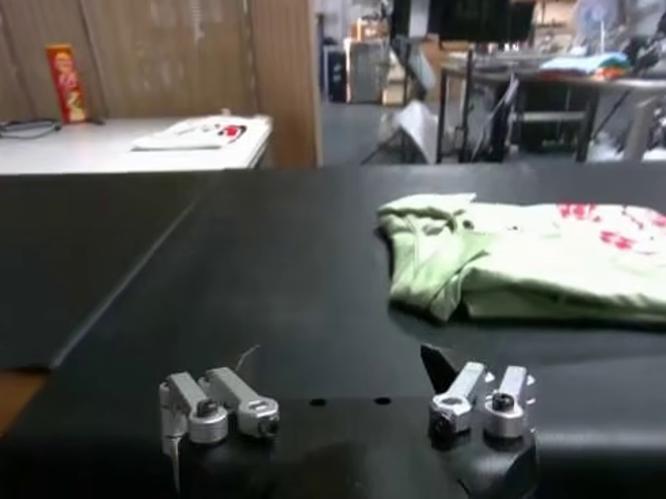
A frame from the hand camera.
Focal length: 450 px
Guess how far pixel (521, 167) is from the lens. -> Around 74.0 centimeters
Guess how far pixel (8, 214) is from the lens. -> Around 60.9 centimeters
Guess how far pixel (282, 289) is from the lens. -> Around 41.8 centimeters
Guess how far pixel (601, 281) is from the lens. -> Around 35.8 centimeters
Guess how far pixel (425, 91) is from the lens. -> Around 400.5 centimeters
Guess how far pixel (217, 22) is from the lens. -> Around 139.0 centimeters
